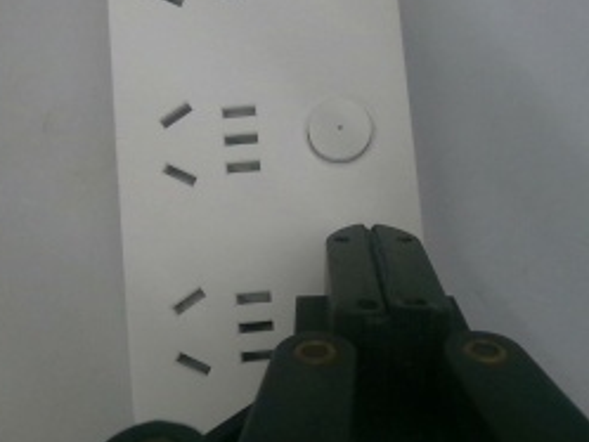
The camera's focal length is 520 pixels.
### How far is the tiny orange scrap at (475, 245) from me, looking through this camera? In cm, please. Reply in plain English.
I can't find the tiny orange scrap in this picture.

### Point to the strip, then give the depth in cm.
(249, 190), 11.4cm

